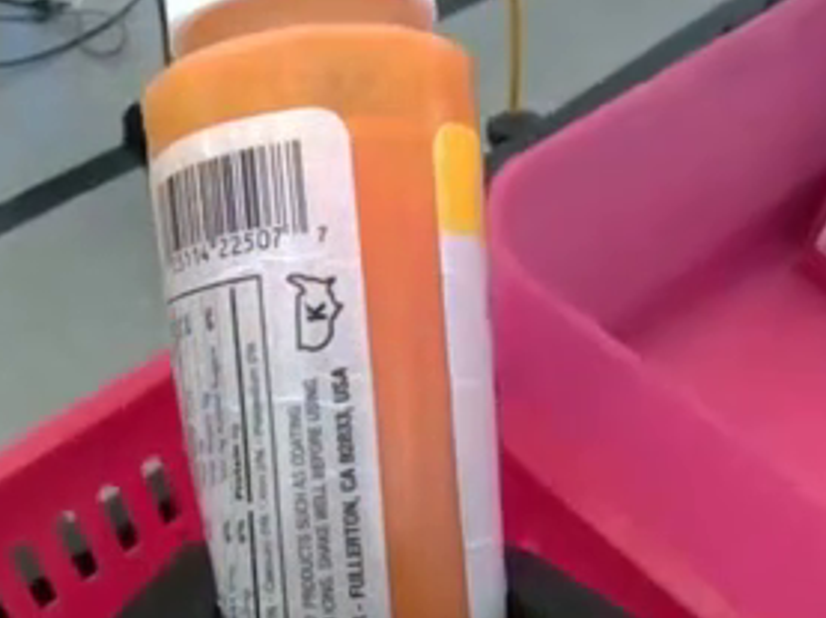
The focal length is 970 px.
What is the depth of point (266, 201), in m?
0.082
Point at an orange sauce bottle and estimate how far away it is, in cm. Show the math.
Location: (311, 374)
Edges: (178, 387), (487, 356)
Apparent span = √((487 − 178)² + (387 − 356)²) = 311 px
Actual span ≈ 2.8 cm
Distance from the camera = focal length × actual span / apparent span = 970 × 2.8 / 311 = 8.7 cm
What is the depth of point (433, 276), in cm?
8.3
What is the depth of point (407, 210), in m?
0.082
